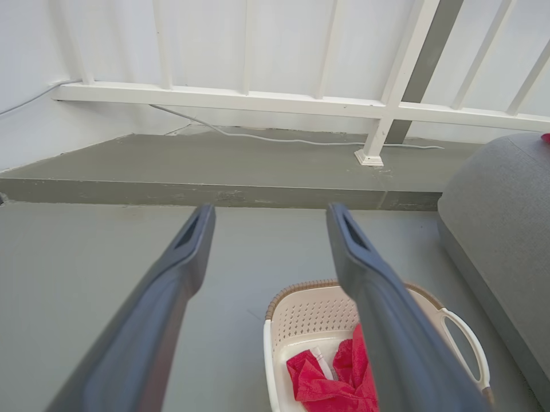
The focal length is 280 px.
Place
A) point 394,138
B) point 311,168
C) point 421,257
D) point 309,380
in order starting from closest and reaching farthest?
point 309,380 < point 421,257 < point 311,168 < point 394,138

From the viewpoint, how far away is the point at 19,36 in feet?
1.68

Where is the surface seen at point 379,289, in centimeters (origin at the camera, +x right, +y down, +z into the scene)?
(2.6, 2.1, 7.2)

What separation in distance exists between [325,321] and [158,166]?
0.56 metres

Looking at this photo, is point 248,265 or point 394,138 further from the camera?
point 394,138

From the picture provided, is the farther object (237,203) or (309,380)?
(237,203)

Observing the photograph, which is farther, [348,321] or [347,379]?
[348,321]

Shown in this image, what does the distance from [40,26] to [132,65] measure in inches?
8.71

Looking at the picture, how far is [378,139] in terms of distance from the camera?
32.30 inches

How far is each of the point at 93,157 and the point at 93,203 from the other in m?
0.13

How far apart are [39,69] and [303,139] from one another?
735 mm

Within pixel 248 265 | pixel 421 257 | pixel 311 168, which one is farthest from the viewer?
pixel 311 168

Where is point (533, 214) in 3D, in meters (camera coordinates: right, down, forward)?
(0.419, 0.014, 0.460)

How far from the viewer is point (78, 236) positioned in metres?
0.62

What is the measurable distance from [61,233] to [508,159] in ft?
3.12

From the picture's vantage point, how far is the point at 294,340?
20.10 inches

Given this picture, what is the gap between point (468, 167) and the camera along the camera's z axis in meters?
0.60

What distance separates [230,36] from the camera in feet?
2.67

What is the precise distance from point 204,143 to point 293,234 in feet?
1.30

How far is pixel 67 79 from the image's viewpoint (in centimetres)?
62.3

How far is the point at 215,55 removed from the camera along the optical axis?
2.770 ft

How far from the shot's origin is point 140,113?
814mm

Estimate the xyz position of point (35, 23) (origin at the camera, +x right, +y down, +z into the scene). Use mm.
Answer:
(-501, -382, 521)
